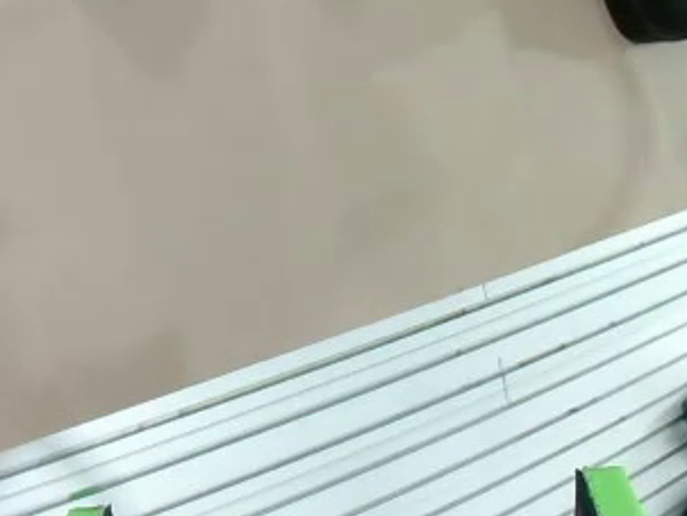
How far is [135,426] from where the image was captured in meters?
0.55

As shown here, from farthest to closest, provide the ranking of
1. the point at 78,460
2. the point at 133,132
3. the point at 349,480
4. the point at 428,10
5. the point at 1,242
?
1. the point at 349,480
2. the point at 78,460
3. the point at 428,10
4. the point at 133,132
5. the point at 1,242

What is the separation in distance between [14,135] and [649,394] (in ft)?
2.00

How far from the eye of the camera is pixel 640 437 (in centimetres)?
74.1

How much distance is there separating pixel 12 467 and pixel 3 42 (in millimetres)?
286

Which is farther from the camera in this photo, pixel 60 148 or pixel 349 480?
pixel 349 480

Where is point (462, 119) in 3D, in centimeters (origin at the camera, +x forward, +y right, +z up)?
(48.9, 7.2, 8.3)

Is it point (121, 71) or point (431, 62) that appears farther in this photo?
point (431, 62)

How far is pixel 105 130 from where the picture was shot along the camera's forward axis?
402mm

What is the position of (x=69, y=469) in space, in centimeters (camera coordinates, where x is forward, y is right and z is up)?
(52.9, -18.6, -14.3)

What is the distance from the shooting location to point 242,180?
43.2 cm

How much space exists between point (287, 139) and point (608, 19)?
25.5cm

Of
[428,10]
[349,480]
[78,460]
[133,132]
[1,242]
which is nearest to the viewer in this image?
[1,242]

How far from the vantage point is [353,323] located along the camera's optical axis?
463 millimetres

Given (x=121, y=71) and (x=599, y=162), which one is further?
(x=599, y=162)

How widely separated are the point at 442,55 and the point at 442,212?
0.09m

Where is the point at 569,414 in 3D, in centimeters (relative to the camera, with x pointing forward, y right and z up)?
(70.4, 20.0, -13.8)

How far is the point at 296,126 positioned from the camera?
44.5 cm

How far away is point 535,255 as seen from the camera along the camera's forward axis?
1.686 ft

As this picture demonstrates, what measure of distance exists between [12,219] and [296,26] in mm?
184

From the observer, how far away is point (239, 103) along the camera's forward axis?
1.413 ft

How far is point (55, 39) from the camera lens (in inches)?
15.34

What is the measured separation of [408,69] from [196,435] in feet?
0.95
